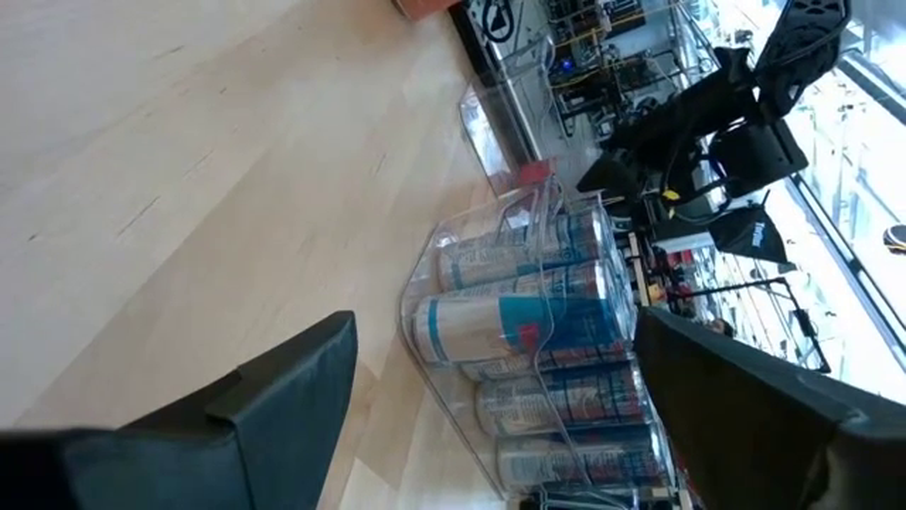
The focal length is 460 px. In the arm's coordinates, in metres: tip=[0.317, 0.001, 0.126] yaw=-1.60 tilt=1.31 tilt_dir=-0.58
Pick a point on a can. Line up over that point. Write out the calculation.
Can: pixel (617, 451)
Going straight down, the gripper lands at: (142, 401)
Error right in the picture ≈ 0.298 m
Error up in the picture ≈ 0.028 m (measured in the arm's xy plane; from this camera angle, the point appears below the landing spot)
Picture right, in the arm's axes = (cos(yaw), sin(yaw)) = (cos(-1.60), sin(-1.60)) = (-0.029, -1.000)
Picture up, in the arm's axes = (-sin(yaw), cos(yaw)) = (1.000, -0.029)
Move = error right × picture right + error up × picture up = 0.298 × (-0.029, -1.000) + 0.028 × (1.000, -0.029) = (0.019, -0.299) m
Target = tip + move = (0.317, 0.001) + (0.019, -0.299) = (0.336, -0.298) m
Distance to move = √(0.019² + (-0.299)²) = 0.300 m
Lined up to begin with (within 0.02 m)? 0.300 ≥ 0.02, so no
